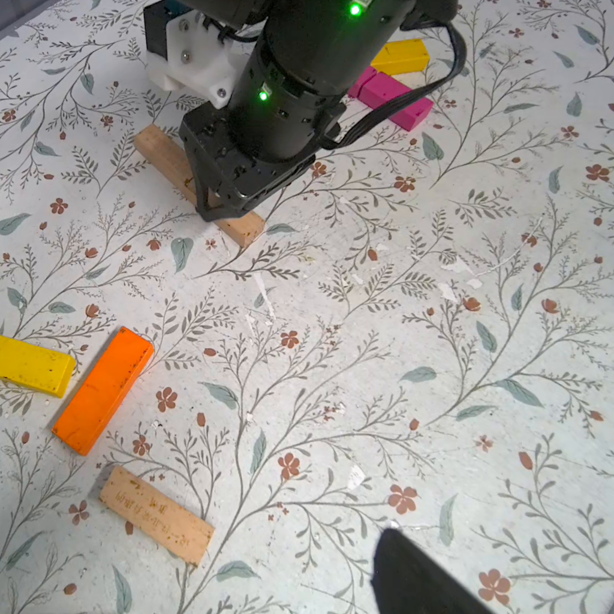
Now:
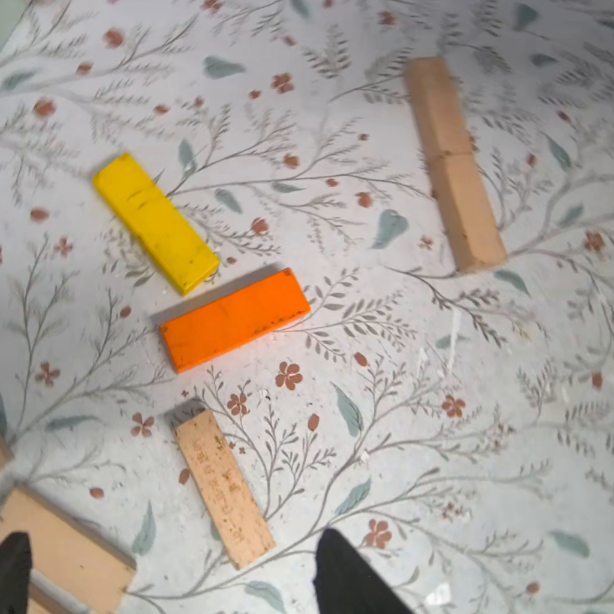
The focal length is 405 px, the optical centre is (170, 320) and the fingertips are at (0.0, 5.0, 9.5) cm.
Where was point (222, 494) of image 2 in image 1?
[156, 519]
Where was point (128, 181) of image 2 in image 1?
out of view
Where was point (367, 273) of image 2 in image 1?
[183, 291]
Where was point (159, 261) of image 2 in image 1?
[28, 385]
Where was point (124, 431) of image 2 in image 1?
[68, 526]
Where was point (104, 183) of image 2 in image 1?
out of view
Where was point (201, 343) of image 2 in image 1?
[86, 422]
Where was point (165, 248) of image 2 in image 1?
[27, 373]
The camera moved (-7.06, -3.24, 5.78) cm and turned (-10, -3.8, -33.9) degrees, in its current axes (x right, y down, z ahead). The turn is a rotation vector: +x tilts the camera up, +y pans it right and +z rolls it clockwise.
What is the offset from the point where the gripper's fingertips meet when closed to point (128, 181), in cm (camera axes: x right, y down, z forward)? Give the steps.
In image 1: out of view, so can't triangulate
Depth by eye ~ 25.1 cm
Right of the camera ~ -2.7 cm
Down from the camera ~ -8.1 cm
Offset = (right, down, depth) - fingertips = (-2.7, -8.1, 25.1) - (0.0, 5.0, 9.5) = (-2.7, -13.1, 15.6) cm
Between the fingers? no
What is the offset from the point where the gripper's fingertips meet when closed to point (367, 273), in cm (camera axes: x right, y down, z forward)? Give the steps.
In image 1: (183, 291)
Lens distortion: small
Without the rotation = (183, 291) rotated by (10, 3.8, 33.9) degrees = (244, 243)
Parallax in x = 244 - 367 = -123 px
Pixels from centre = 244 - 170 = 74 px
Depth = (focal length * move right - pixels from centre * move ahead) / parallax = (405 * (-7.06) - 74 * 5.78) / (-123) = (-2859.3 - 427.72) / (-123) = -3287.02 / (-123) = 26.7 cm
Right of the camera ~ 13.0 cm
Down from the camera ~ -2.9 cm
Offset = (right, down, depth) - fingertips = (13.0, -2.9, 26.7) - (0.0, 5.0, 9.5) = (13.0, -7.9, 17.2) cm
Between the fingers? no
